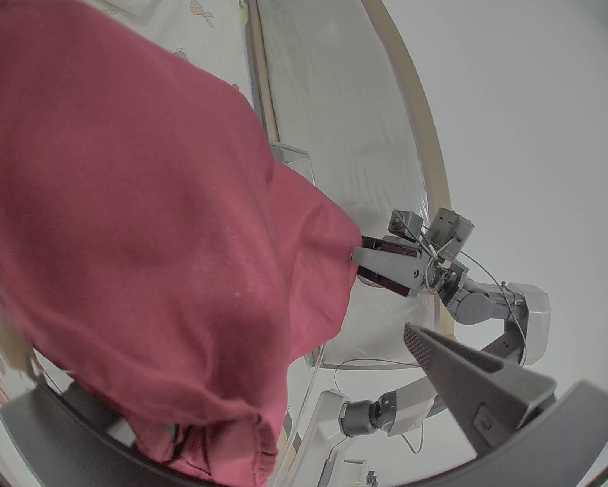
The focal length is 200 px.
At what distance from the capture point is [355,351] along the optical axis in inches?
19.53

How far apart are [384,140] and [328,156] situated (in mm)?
125

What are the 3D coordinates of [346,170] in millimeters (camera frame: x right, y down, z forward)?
(91, -154, 397)

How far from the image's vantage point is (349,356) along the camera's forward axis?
0.503 metres

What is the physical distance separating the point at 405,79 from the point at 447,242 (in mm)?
398

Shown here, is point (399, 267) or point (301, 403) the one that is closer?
point (399, 267)

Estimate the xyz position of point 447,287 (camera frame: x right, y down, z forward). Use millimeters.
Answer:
(200, 64, 234)

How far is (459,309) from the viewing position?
8.90 inches

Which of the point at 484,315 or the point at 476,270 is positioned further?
the point at 476,270

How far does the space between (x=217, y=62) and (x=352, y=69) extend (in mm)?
295

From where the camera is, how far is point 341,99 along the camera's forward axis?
364 mm

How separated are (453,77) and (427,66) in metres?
0.088

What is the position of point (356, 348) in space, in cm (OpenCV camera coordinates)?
(14.1, 28.8, 49.4)

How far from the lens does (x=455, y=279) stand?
227 mm

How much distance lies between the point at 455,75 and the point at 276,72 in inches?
21.21

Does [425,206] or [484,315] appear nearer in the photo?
[484,315]

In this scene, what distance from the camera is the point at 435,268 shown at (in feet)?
0.741

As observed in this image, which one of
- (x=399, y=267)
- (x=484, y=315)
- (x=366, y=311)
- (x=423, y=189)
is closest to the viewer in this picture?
(x=399, y=267)

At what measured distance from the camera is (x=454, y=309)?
229 mm

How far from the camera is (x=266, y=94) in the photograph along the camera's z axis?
0.411 metres

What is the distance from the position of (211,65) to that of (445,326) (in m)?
0.823

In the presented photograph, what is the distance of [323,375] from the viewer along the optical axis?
1.615ft

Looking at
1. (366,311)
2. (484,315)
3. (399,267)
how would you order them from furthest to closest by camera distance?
(366,311)
(484,315)
(399,267)
